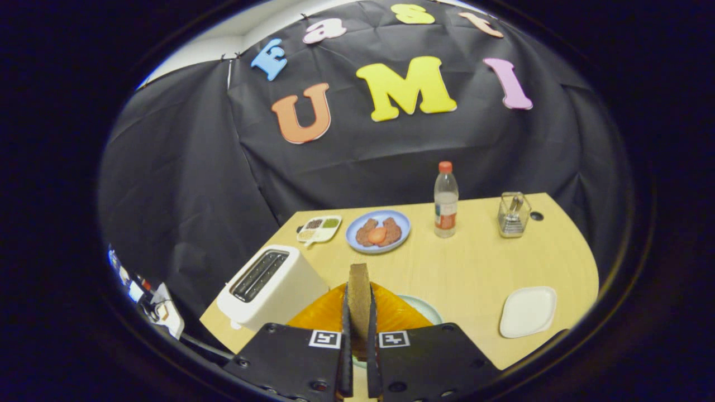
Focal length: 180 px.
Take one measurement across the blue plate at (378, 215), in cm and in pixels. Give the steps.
Real span ≈ 21.0 cm
Opposite edges: (347, 239), (410, 224)
Span in the image = √((410 − 347)² + (239 − 224)²) = 65 px
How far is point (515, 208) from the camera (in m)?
0.319
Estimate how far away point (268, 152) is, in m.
0.850
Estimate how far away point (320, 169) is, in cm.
85.0
